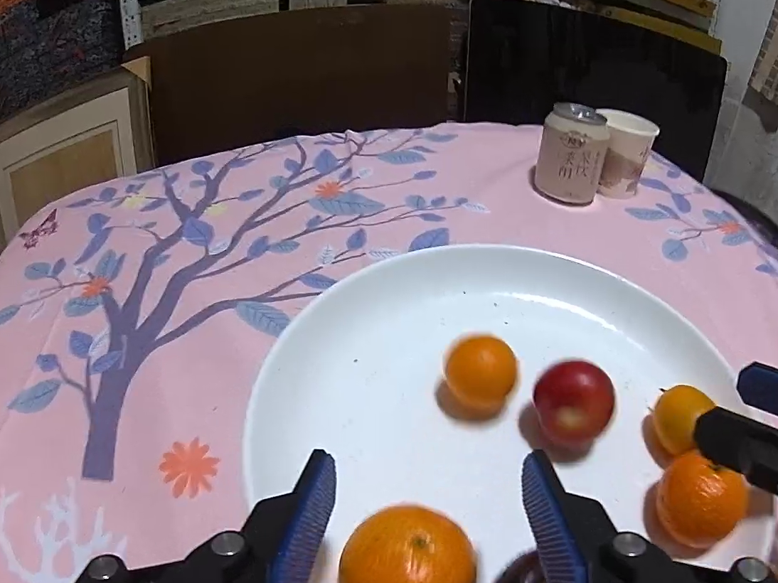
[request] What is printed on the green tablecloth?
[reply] It's pink, with a tree printed on it.
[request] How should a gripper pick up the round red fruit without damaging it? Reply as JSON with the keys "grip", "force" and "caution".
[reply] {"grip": "close both fingers evenly around its sides", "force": "gentle", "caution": "it is smooth and round, so it may roll or bruise if squeezed hard"}
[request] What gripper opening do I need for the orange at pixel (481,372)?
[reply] About 3.4 centimeters, judging by the image.
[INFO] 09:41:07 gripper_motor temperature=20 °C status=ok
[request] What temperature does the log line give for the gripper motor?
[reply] The log gives the gripper motor temperature as 20 °C.
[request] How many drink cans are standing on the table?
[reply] One.
